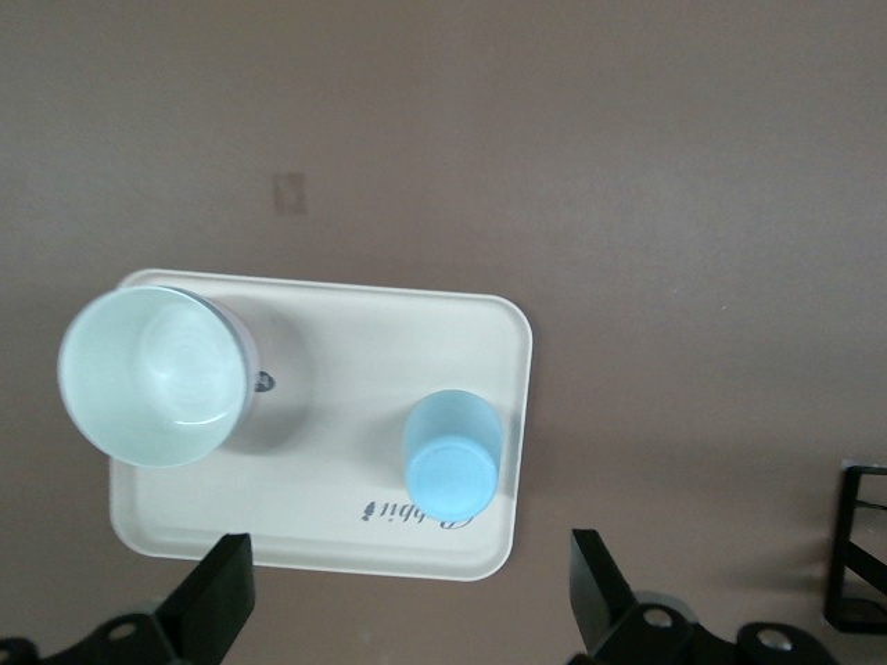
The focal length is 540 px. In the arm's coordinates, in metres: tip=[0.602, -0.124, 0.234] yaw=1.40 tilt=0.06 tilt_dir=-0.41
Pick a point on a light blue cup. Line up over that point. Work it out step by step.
Light blue cup: at (451, 430)
Spot straight below the gripper: (438, 377)
Offset right in the image ≈ 0.009 m
Offset up in the image ≈ -0.020 m
Image right, in the arm's axes = (cos(yaw), sin(yaw)) = (cos(1.40), sin(1.40)) = (0.170, 0.985)
Image up, in the arm's axes = (-sin(yaw), cos(yaw)) = (-0.985, 0.170)
Move = offset right * image right + offset up * image up = 0.009 * (0.170, 0.985) + (-0.020) * (-0.985, 0.170) = (0.021, 0.005) m
New position = tip + move = (0.602, -0.124) + (0.021, 0.005) = (0.623, -0.119) m
Distance to move = sqrt(0.021^2 + 0.005^2) = 0.022 m
Lined up before moving (within 0.02 m)? 0.022 >= 0.02, so no
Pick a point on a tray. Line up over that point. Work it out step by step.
Tray: at (306, 478)
Spot straight below the gripper: (438, 377)
Offset right in the image ≈ -0.102 m
Offset up in the image ≈ -0.078 m
Image right, in the arm's axes = (cos(yaw), sin(yaw)) = (cos(1.40), sin(1.40)) = (0.170, 0.985)
Image up, in the arm's axes = (-sin(yaw), cos(yaw)) = (-0.985, 0.170)
Move = offset right * image right + offset up * image up = -0.102 * (0.170, 0.985) + (-0.078) * (-0.985, 0.170) = (0.059, -0.114) m
New position = tip + move = (0.602, -0.124) + (0.059, -0.114) = (0.661, -0.238) m
Distance to move = sqrt(0.059^2 + (-0.114)^2) = 0.128 m
Lined up before moving (within 0.02 m)? 0.128 >= 0.02, so no
